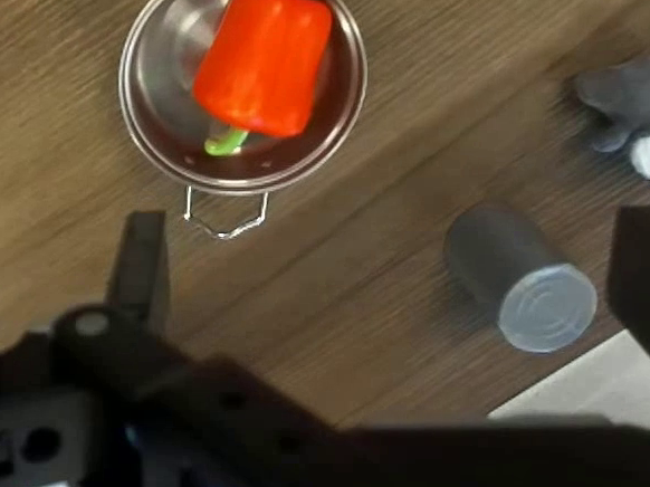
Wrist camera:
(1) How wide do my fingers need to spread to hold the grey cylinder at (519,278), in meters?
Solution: Around 0.041 m, I'd say.
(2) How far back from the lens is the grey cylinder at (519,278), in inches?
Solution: 13.3 in.
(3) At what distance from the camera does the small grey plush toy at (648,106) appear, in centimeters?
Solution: I'd say 36.0 cm.
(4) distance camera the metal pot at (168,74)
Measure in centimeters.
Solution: Close to 34.4 cm.
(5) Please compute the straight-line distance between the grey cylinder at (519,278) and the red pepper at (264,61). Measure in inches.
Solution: I get 5.4 in.
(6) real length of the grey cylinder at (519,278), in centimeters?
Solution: Approximately 7.6 cm.
